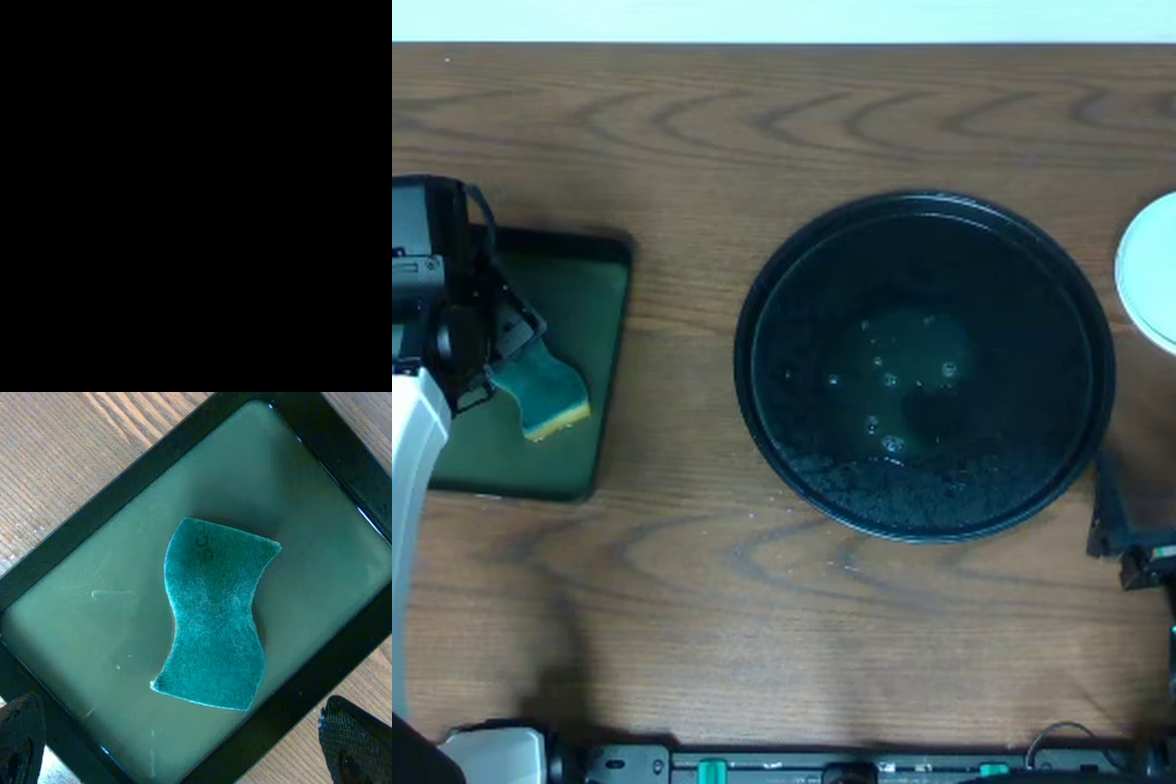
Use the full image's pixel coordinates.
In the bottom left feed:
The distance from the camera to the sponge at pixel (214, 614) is 23 cm.
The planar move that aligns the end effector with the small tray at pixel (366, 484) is 13 cm to the right and 3 cm up.
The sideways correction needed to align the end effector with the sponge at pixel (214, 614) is 2 cm to the right.
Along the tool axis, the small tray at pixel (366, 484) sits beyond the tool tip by 18 cm.
